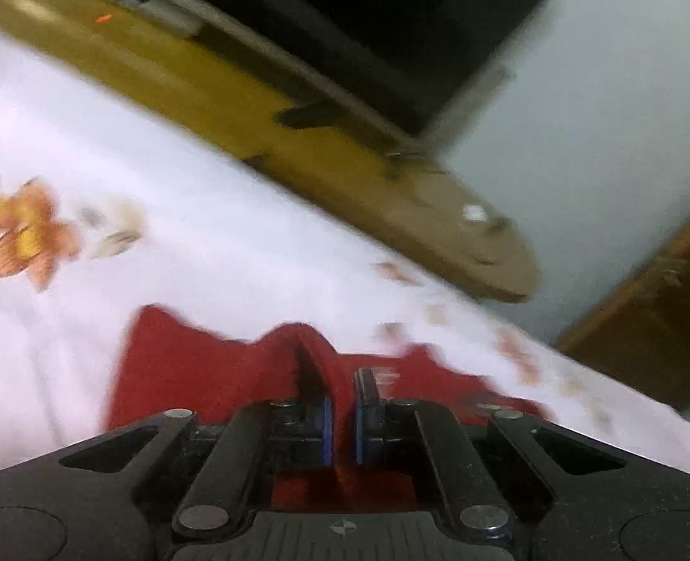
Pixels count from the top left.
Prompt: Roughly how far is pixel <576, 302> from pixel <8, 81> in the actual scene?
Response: 150.7 cm

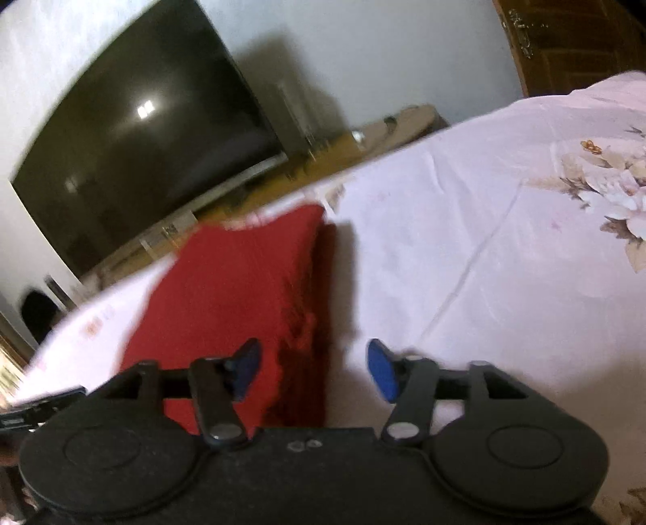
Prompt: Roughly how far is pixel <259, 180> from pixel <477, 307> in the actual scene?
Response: 89.4 cm

